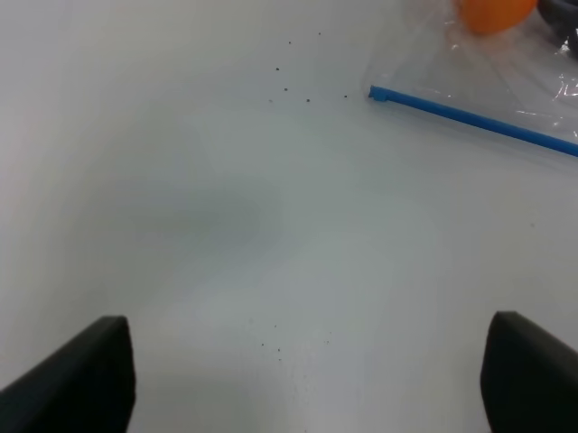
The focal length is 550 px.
[request] Are my finger tips less than 0.3m off from the blue strip at [380, 94]?
[reply] No.
